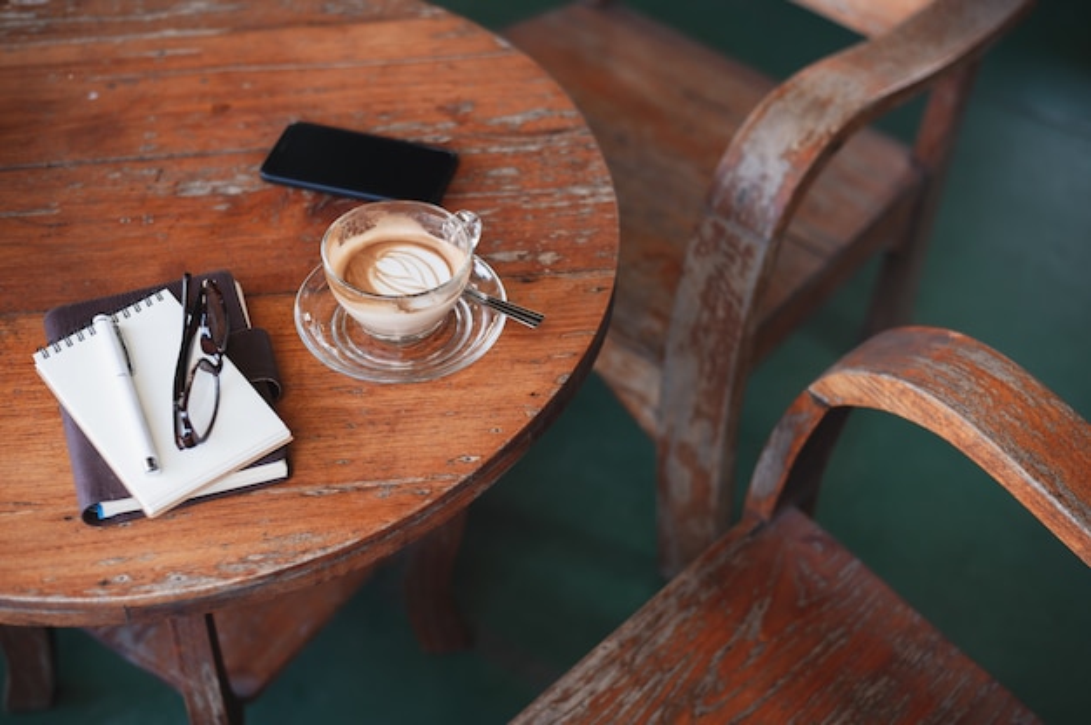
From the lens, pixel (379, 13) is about 142.4 centimetres away.
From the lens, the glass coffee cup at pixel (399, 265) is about 111.9 centimetres away.
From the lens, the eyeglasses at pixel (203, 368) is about 107.2 centimetres away.
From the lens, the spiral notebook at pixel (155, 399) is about 105.5 centimetres away.
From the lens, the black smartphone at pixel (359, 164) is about 124.8 centimetres away.
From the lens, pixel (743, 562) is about 124.4 centimetres away.
